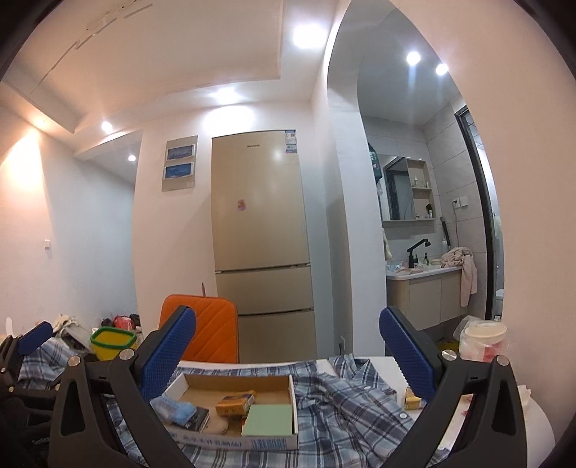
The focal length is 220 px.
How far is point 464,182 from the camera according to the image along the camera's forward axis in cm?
146.3

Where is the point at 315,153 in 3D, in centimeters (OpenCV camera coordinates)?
(23.8, -77.4, 180.2)

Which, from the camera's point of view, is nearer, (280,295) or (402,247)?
(280,295)

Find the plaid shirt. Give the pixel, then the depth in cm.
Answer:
[346, 400], 29.8 cm

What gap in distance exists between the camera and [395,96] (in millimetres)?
1517

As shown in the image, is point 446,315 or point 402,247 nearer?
point 446,315

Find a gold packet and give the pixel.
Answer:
(413, 399)

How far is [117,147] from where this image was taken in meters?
1.91

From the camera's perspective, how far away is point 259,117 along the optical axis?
1.79 metres

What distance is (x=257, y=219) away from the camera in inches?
47.26

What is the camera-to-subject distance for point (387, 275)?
1414 mm

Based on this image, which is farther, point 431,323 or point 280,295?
point 431,323

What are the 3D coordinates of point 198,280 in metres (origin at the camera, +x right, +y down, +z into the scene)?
(-0.708, 0.303, 1.638)

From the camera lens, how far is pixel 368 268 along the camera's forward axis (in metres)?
1.29

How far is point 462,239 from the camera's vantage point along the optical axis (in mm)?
1555

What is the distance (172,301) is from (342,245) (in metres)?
1.07

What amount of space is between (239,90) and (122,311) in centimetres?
332.5

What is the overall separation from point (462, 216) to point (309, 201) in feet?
4.70

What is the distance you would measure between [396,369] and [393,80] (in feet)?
6.51

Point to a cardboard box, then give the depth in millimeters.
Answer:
(234, 421), 285 millimeters
